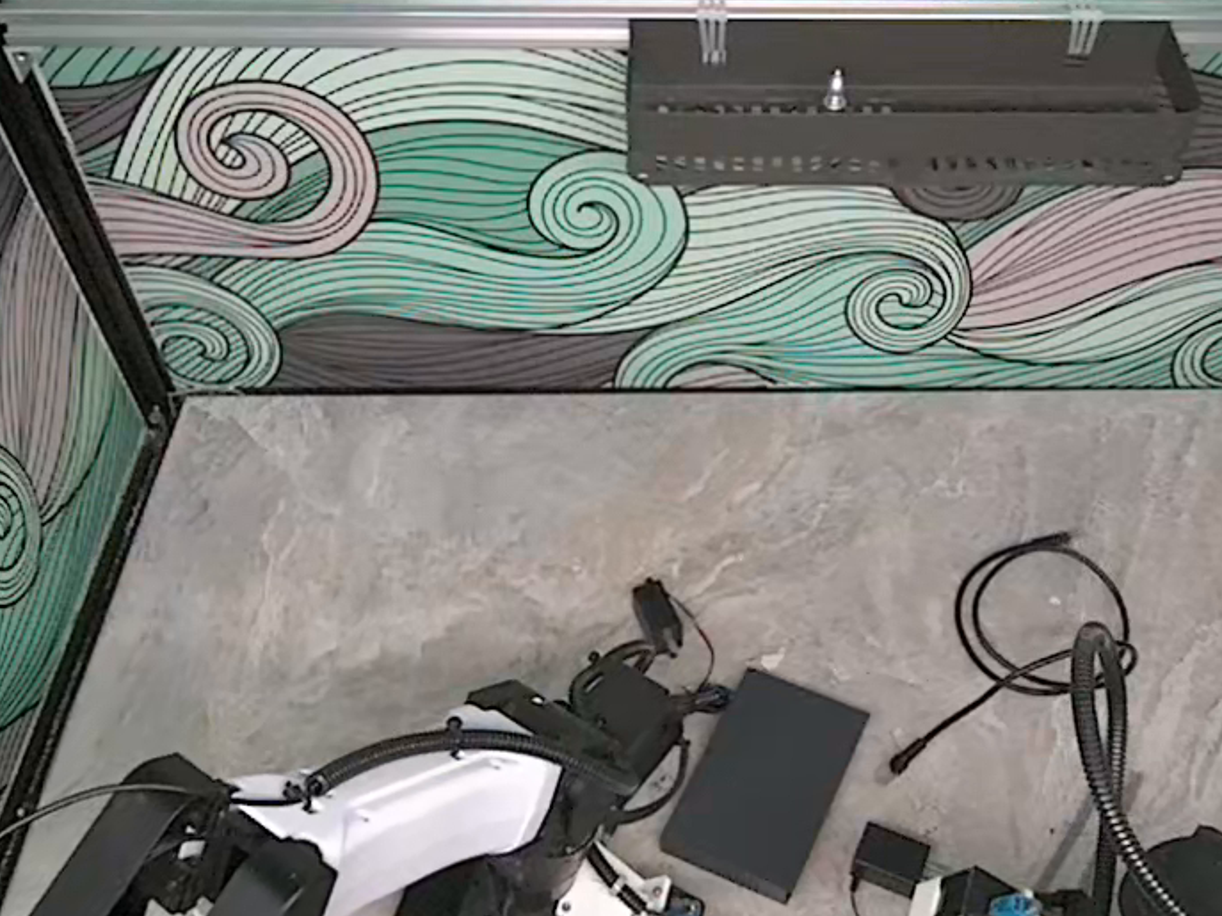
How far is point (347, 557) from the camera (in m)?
1.12
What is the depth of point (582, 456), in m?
1.21
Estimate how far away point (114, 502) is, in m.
1.22
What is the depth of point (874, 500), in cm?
117.1
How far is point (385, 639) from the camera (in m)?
1.07
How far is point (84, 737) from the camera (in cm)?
100.5
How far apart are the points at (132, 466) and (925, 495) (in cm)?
76.1
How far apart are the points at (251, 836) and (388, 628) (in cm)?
58.8
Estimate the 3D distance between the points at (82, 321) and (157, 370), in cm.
9.8
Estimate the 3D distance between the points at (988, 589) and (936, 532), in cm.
9.1
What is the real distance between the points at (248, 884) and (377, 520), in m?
0.71
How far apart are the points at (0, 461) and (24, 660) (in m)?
0.16
